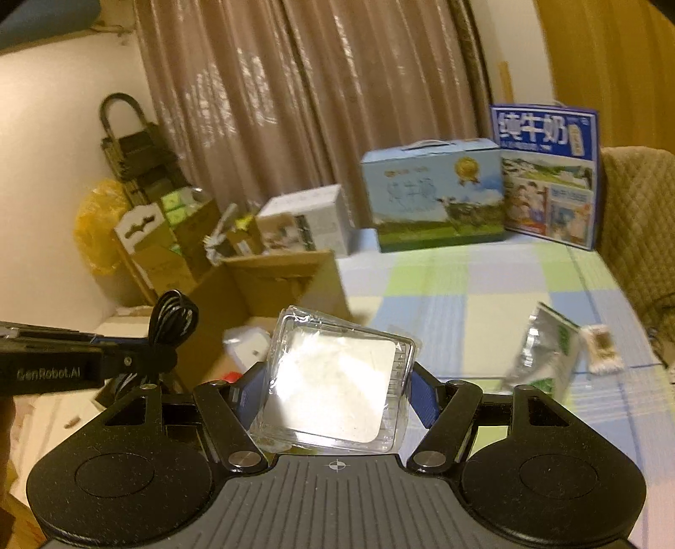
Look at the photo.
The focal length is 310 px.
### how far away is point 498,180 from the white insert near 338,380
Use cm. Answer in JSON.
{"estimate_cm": 55.7}

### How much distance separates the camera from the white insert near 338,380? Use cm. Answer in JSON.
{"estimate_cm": 12.6}

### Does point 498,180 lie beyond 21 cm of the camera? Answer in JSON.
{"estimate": true}

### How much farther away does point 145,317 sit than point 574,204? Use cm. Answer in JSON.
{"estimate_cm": 84.8}

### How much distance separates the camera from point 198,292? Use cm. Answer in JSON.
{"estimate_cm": 46.9}

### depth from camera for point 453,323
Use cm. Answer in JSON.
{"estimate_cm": 44.5}

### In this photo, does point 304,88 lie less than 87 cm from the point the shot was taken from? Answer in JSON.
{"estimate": false}

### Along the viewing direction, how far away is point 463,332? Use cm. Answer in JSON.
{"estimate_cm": 42.6}

